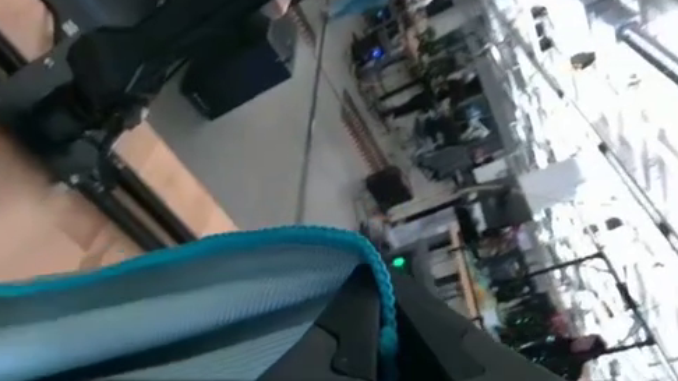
Nearer to camera: point (289,53), or point (654,130)?
Answer: point (289,53)
Work out how far point (532,50) is from the camera's viewpoint.
Answer: 15.5 feet
What is the distance between the camera and point (668,285)?
Answer: 12.4 feet
Is point (244,147) or is point (353,110) the farther one from the camera?
Answer: point (353,110)
